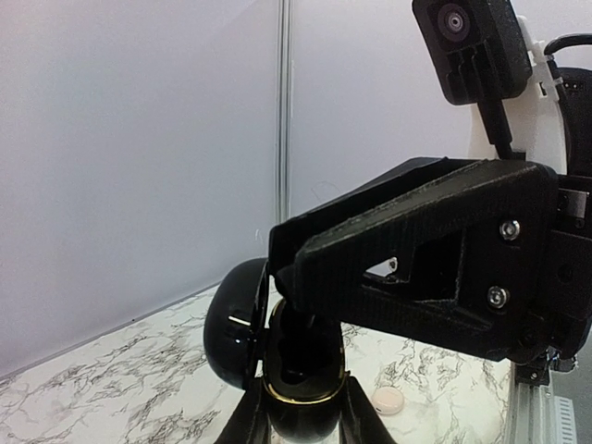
What's the depth of the white earbud located at <390, 400> in this frame?
(A) 26.5 inches
(B) 16.1 inches
B
What's the depth of the open black charging case located at <301, 375> in this frame?
(A) 3.2 inches
(B) 1.7 inches
A
What's the depth of the surface at <459, 386> in this frame?
(A) 10.1 inches
(B) 16.7 inches
(C) 27.6 inches
B
What's the depth of the surface at <185, 173> in this frame?
(A) 4.8 inches
(B) 15.3 inches
(C) 27.4 inches
(D) 8.6 inches
C
What's the depth of the surface at <249, 189> in this frame?
(A) 55.3 inches
(B) 34.8 inches
(C) 13.8 inches
(D) 21.9 inches
B
What's the depth of the surface at <255, 344> in this frame?
(A) 3.4 inches
(B) 11.8 inches
(C) 6.3 inches
A
